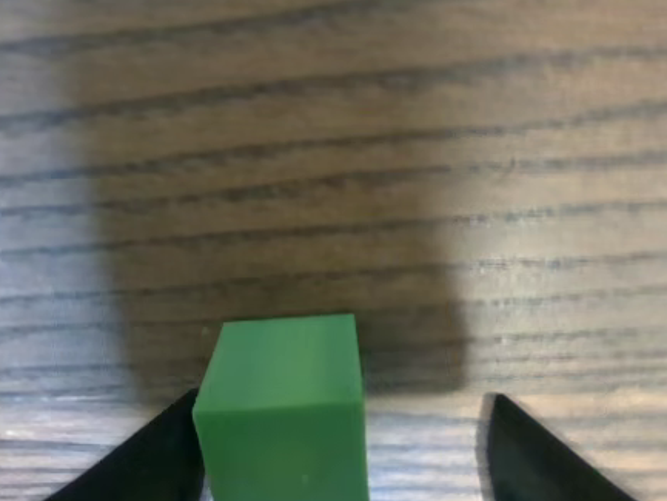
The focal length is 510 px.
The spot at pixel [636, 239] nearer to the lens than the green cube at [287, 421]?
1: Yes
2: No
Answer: 2: No
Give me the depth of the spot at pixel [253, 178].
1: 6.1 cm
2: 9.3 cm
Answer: 2: 9.3 cm
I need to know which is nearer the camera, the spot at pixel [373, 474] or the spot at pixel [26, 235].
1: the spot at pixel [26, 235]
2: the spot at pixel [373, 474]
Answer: 1: the spot at pixel [26, 235]
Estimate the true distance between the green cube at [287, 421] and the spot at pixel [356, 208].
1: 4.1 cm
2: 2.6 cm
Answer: 1: 4.1 cm
